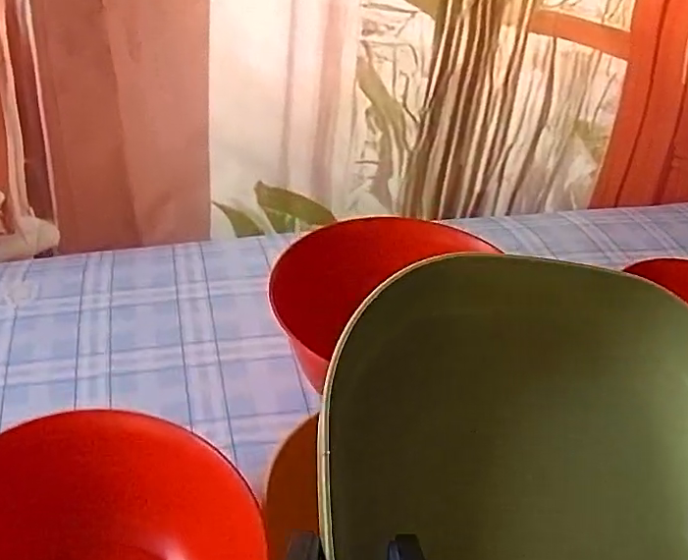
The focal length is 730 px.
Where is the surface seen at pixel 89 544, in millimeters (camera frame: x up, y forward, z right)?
(-85, 223, -84)

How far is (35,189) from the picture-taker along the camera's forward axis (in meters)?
0.445

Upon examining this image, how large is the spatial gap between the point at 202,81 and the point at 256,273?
0.426ft

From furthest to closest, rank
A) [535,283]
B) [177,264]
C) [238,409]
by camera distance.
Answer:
[177,264]
[238,409]
[535,283]

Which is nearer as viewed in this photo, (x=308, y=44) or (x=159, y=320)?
(x=159, y=320)

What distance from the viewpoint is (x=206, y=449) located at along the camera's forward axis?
0.215 metres

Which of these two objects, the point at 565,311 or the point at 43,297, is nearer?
the point at 565,311

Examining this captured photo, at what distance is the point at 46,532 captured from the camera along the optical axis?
21.6cm

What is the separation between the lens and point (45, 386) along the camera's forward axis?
0.300 metres

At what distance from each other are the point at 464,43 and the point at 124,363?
271 mm

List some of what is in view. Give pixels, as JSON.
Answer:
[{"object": "orange plate", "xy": [295, 508]}, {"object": "green plate", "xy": [541, 429]}]

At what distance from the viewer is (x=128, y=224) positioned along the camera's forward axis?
47.8 centimetres

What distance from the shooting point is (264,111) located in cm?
44.3

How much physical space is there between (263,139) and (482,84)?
5.53 inches

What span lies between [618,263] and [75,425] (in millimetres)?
307

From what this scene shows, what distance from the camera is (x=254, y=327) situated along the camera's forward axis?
340mm

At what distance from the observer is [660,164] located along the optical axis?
0.493 m

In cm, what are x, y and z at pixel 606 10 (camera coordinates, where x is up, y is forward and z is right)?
(17.1, 42.2, 16.1)
